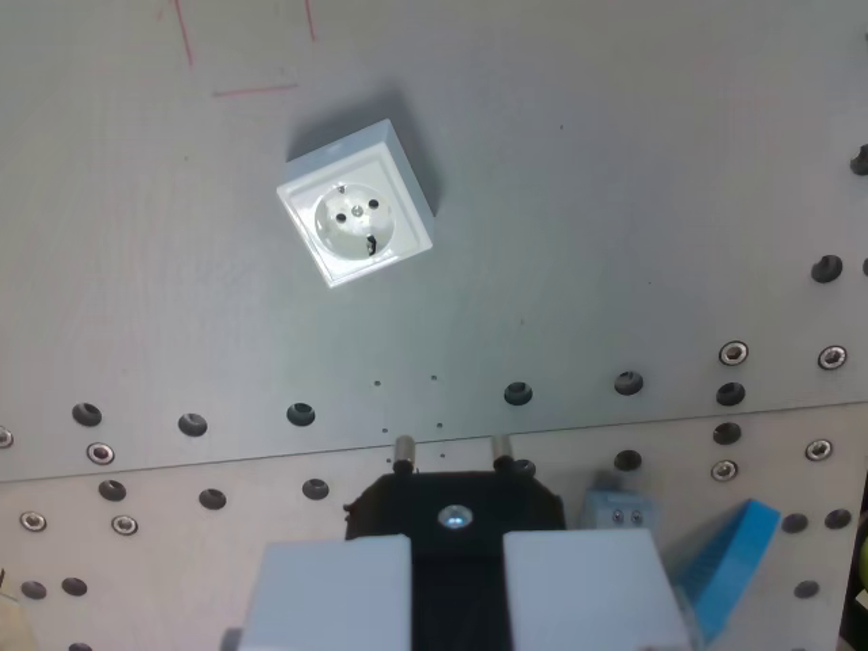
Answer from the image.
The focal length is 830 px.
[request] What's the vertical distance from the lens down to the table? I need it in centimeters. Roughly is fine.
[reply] 45
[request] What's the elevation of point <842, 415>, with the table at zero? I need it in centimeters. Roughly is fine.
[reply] 0
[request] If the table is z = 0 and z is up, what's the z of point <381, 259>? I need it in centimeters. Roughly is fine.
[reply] 5
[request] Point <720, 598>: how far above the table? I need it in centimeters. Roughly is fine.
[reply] 3
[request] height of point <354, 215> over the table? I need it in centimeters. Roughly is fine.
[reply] 3
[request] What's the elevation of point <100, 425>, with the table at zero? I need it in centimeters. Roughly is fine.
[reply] 0
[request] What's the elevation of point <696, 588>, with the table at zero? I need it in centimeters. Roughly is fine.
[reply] 2
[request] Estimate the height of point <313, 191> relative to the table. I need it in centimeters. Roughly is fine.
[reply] 5
